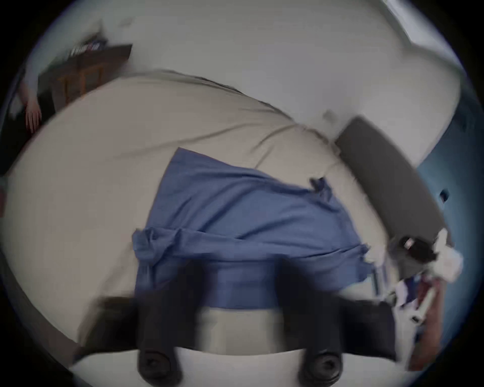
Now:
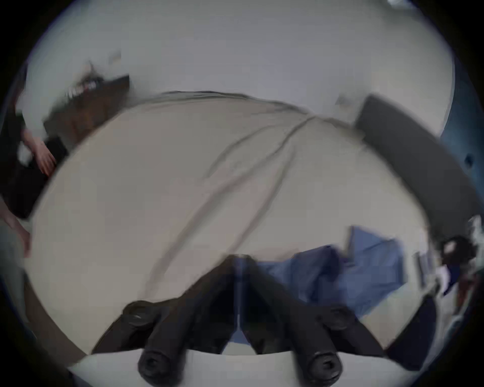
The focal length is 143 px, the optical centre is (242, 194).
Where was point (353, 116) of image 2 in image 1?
[335, 132]
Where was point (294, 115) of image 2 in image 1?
[279, 119]
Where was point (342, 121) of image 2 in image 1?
[323, 134]
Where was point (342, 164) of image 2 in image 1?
[312, 171]
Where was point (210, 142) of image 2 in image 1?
[195, 126]
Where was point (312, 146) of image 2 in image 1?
[288, 149]
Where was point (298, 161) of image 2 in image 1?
[272, 159]
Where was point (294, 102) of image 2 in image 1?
[283, 106]
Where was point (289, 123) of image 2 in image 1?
[272, 125]
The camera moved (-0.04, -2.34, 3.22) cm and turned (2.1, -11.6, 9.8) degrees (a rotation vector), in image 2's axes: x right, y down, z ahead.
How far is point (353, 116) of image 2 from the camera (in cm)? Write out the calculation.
Same point in image 1: (335, 132)
Lens distortion: too large to triangulate
Depth: about 103.4 cm
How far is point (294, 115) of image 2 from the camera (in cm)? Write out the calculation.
Same point in image 1: (279, 119)
Lens distortion: too large to triangulate
Depth: about 83.2 cm
